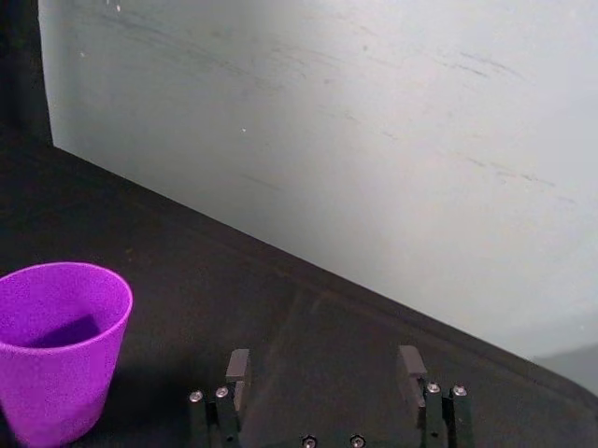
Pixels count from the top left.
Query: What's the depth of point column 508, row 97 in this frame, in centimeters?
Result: It's about 56.5 centimeters away.
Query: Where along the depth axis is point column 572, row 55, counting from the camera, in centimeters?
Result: Somewhere near 52.2 centimeters.
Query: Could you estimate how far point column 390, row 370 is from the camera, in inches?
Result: Somewhere near 12.8 inches.
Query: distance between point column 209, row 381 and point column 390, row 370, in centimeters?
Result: Roughly 15.7 centimeters.
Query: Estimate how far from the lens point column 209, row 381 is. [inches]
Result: Roughly 10.6 inches.
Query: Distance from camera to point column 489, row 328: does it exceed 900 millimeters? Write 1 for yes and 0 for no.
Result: 0
